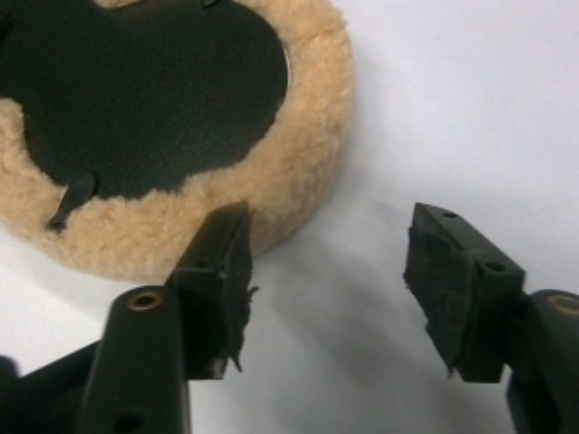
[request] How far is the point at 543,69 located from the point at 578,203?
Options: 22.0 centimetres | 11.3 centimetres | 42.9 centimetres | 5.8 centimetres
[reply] 5.8 centimetres
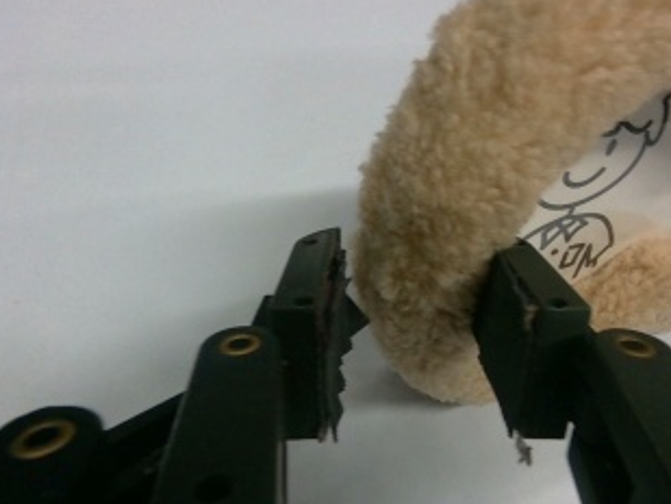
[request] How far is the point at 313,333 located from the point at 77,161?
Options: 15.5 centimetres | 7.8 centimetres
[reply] 15.5 centimetres
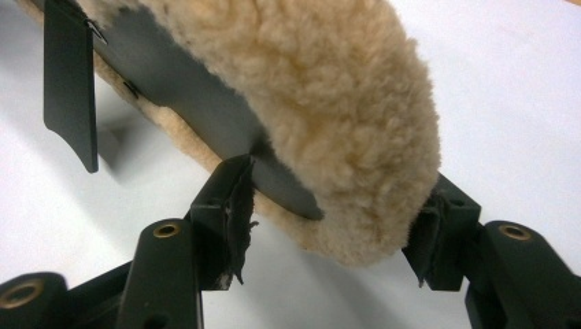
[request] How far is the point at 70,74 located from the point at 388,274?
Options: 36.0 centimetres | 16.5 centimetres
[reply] 16.5 centimetres
